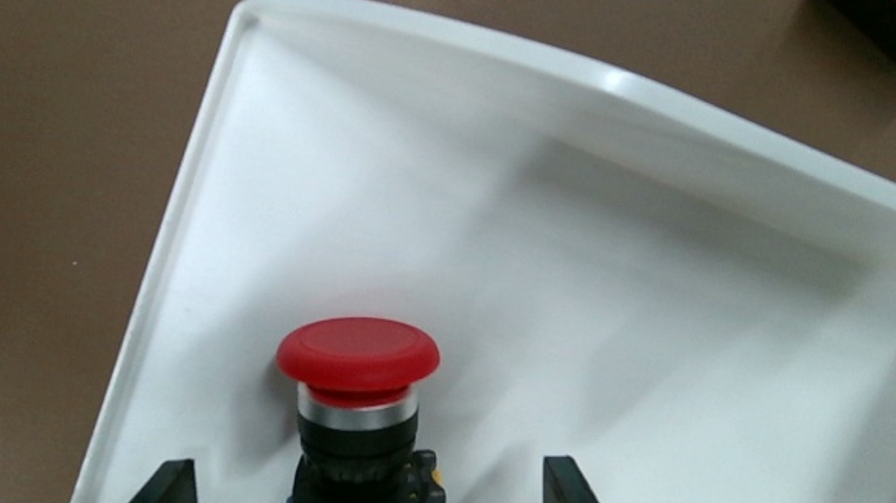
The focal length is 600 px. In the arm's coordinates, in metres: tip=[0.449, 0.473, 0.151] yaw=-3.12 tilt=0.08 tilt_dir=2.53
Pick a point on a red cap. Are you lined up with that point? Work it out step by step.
Red cap: pixel (359, 361)
Spot straight below the gripper: (369, 468)
Gap right in the image ≈ -0.001 m
Gap up in the image ≈ 0.039 m
Image right, in the arm's axes = (cos(yaw), sin(yaw)) = (cos(-3.12), sin(-3.12)) = (-1.000, -0.022)
Image up, in the arm's axes = (-sin(yaw), cos(yaw)) = (0.022, -1.000)
Move = gap right × image right + gap up × image up = -0.001 × (-1.000, -0.022) + 0.039 × (0.022, -1.000) = (0.002, -0.039) m
Goal = tip + move = (0.449, 0.473) + (0.002, -0.039) = (0.451, 0.434) m
Distance to move = √(0.002² + (-0.039)²) = 0.039 m
Lined up (within 0.02 m)? 0.039 ≥ 0.02, so no
